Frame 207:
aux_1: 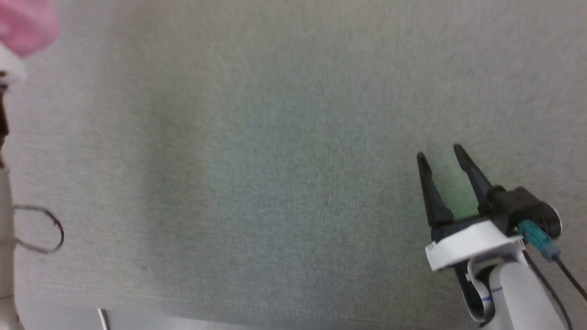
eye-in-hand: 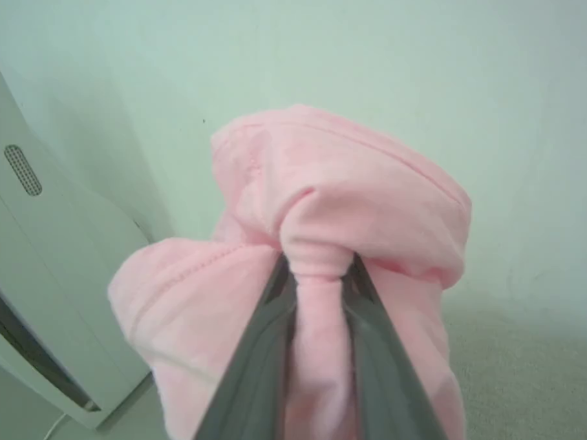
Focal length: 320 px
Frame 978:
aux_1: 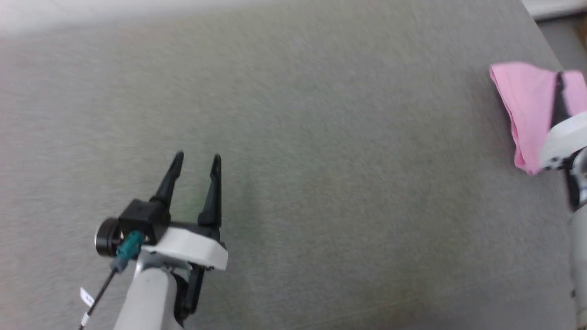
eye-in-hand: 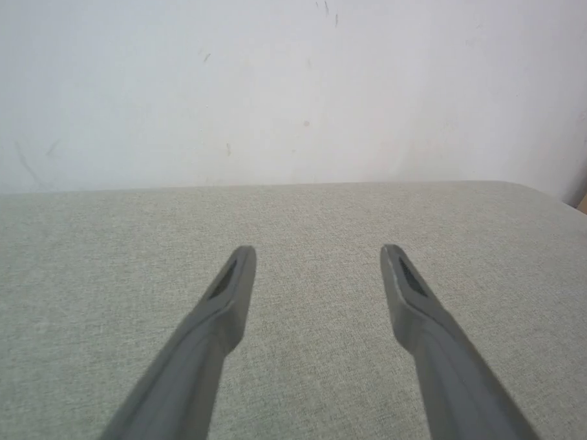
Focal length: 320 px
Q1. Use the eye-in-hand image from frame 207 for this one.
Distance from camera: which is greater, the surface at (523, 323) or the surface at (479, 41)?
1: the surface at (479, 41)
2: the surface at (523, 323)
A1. 2

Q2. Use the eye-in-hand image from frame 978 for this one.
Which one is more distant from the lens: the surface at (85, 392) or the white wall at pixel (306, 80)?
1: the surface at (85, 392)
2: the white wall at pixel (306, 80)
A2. 2

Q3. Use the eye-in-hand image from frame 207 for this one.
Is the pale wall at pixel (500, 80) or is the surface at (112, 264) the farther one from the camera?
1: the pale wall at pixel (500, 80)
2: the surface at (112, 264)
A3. 2

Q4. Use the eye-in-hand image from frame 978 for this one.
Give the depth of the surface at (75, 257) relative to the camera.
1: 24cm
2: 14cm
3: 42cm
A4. 1

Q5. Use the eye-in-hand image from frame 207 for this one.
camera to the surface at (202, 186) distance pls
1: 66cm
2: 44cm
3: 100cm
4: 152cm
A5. 1

